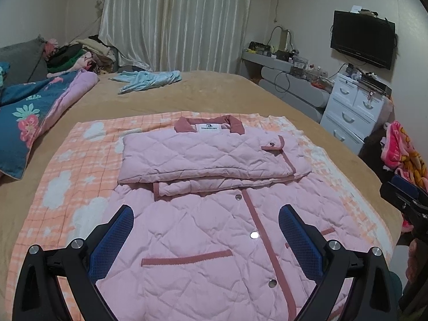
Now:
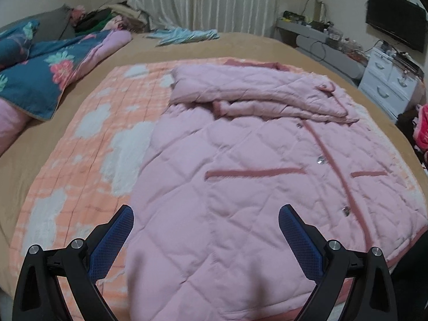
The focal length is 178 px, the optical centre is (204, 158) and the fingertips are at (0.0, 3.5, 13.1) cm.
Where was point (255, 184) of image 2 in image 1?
[180, 270]
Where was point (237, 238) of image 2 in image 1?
[164, 312]
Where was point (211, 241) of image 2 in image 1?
[146, 312]
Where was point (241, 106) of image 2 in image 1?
[178, 187]
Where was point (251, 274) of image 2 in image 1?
out of view
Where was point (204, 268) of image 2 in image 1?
out of view
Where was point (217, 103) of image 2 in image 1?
[156, 185]
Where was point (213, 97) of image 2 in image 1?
[153, 179]
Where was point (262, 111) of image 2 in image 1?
[199, 189]
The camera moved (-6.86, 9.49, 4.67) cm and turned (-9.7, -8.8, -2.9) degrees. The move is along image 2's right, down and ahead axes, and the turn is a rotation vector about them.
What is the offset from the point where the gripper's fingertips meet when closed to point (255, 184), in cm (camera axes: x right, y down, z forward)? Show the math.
Same point in image 1: (180, 270)
Lens distortion: too large to triangulate
Depth by eye: about 20.7 cm
Right of the camera: about 6.2 cm
Down from the camera: about 3.1 cm
Offset = (right, down, depth) - fingertips = (6.2, 3.1, 20.7) - (0.0, 3.5, 13.1) = (6.2, -0.4, 7.6) cm
Between the fingers? no
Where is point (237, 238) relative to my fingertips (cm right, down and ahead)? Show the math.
Same point in image 1: (164, 312)
Lens distortion: too large to triangulate
Depth by eye: about 16.2 cm
Right of the camera: about 3.3 cm
Down from the camera: about 8.0 cm
Offset = (right, down, depth) - fingertips = (3.3, 8.0, 16.2) - (0.0, 3.5, 13.1) = (3.3, 4.5, 3.1) cm
Between the fingers? no
